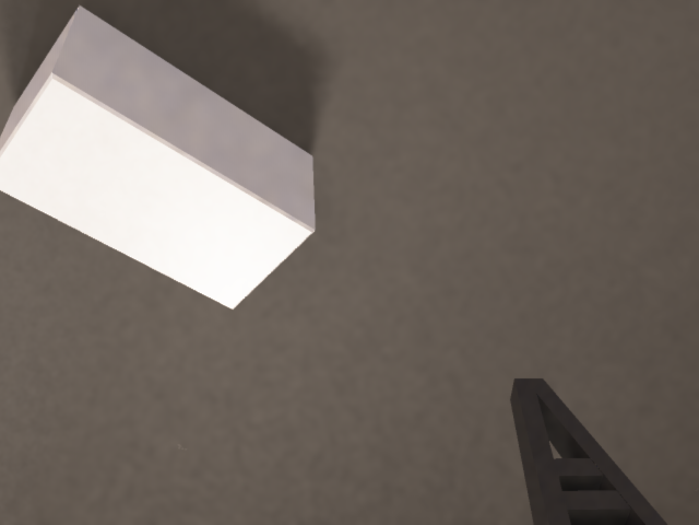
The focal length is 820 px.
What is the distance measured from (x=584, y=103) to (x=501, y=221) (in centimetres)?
2.8

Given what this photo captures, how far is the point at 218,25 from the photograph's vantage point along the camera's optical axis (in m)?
0.129

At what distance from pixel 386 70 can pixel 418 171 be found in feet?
0.072

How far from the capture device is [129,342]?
0.178 metres

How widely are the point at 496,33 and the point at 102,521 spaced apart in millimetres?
171

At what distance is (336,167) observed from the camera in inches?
5.86

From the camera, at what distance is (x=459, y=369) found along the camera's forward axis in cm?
19.0

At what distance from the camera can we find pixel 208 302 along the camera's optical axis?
170 millimetres

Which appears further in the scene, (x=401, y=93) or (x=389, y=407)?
(x=389, y=407)

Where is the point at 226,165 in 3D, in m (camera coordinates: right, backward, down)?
(-0.019, -0.125, -0.015)

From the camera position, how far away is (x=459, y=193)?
0.507 feet

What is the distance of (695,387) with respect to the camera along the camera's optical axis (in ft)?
0.653

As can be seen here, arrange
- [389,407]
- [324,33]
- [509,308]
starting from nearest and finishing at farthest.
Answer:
[324,33]
[509,308]
[389,407]

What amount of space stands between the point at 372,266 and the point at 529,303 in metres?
0.036

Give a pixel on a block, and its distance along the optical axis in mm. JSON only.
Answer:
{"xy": [154, 164], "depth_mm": 120}

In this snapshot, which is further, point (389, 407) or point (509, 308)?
point (389, 407)

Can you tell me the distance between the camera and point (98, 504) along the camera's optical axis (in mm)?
221

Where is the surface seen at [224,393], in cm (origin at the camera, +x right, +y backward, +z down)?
(-2.9, -19.1, 3.1)
